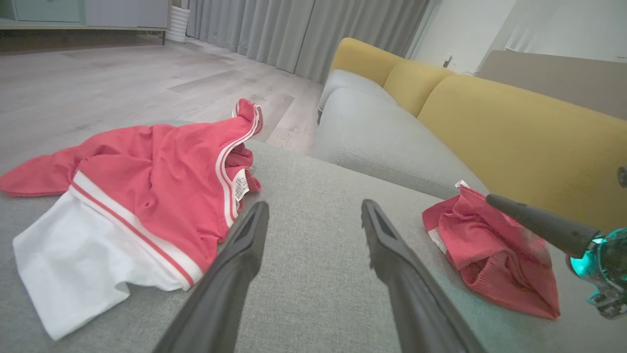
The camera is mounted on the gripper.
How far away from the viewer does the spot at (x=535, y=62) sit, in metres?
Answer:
1.205 metres
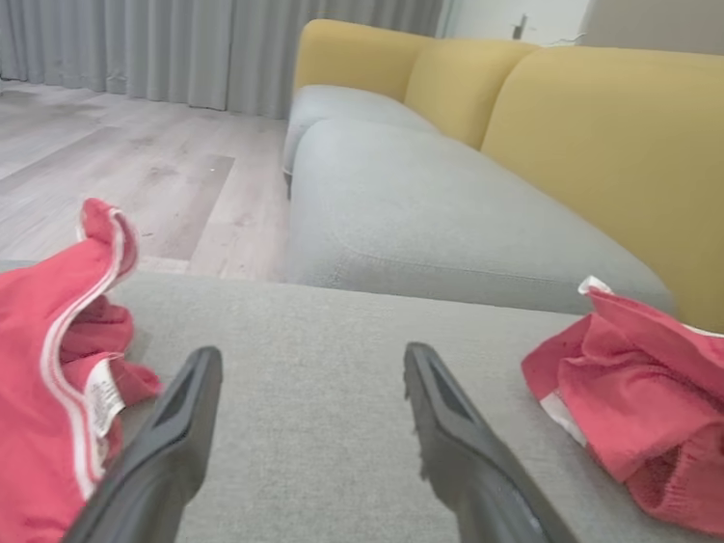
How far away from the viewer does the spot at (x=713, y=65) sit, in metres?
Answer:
0.919 metres
